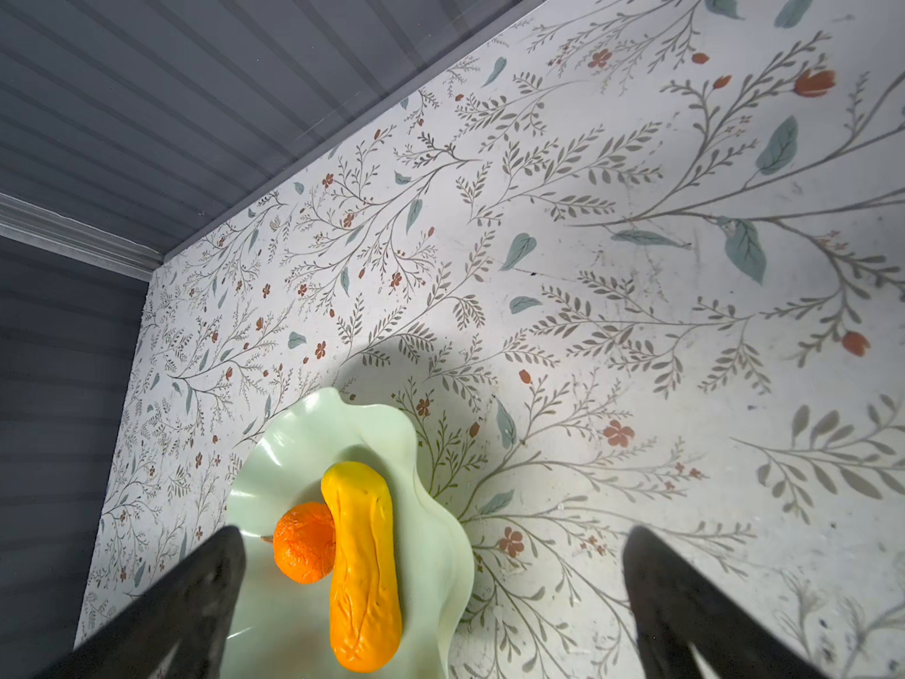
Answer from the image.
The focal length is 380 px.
In this shot, which object is farther from the gripper's fingertips, the small round orange at (305,527) or the yellow-orange elongated fruit at (366,614)?
Answer:
the small round orange
Name the horizontal side of the pale green fruit bowl at (324,432), as seen in the picture, where the gripper is.
Answer:
right
To get to the yellow-orange elongated fruit at (366,614), does the pale green fruit bowl at (324,432) need to travel up or down in the frame?
Answer:
down
